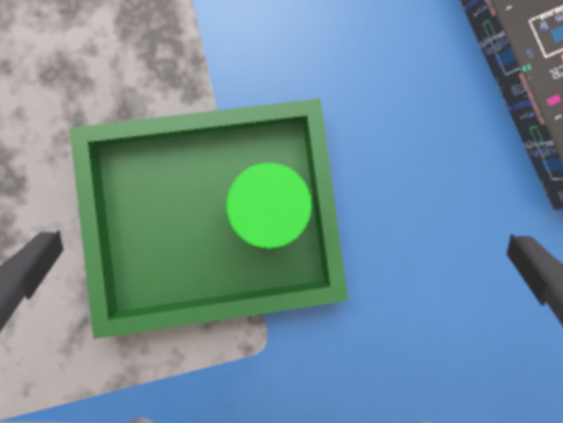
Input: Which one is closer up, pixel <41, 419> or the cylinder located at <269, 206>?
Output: the cylinder located at <269, 206>
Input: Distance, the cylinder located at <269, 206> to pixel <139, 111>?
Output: 9.3 cm
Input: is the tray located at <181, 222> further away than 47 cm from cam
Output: no
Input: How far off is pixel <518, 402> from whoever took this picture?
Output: 25.9 cm
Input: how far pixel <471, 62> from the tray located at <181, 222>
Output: 16.0 cm
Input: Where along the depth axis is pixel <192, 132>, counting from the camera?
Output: 23.0 cm
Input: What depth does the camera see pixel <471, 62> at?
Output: 25.3 cm
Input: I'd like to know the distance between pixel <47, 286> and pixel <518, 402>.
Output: 22.6 cm
